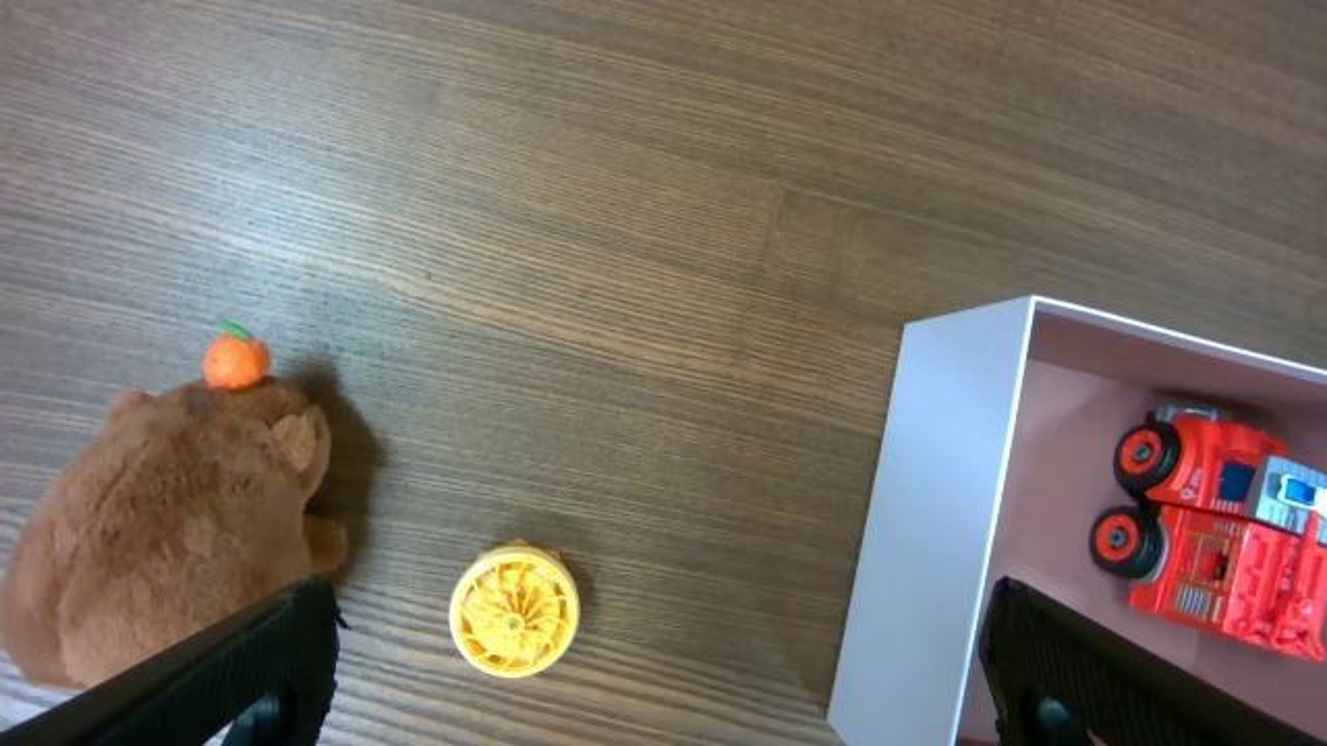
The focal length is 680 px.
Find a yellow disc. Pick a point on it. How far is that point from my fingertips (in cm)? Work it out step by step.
Where the fingertips would meet: pixel (658, 613), depth ≈ 9.5 cm
Yellow disc: pixel (515, 610), depth ≈ 26.7 cm
Forward = object depth - fingertip depth = 26.7 - 9.5 = 17.2 cm
Right of the fingertips ≈ -5.8 cm
Down from the fingertips ≈ 6.0 cm
Total distance = √(forward² + right² + down²) = √(17.2² + (-5.8)² + 6.0²) = 19.1 cm
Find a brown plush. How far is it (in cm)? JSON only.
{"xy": [158, 527], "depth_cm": 20.1}
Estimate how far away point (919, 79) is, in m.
0.332
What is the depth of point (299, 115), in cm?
29.1
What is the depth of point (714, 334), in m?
0.311
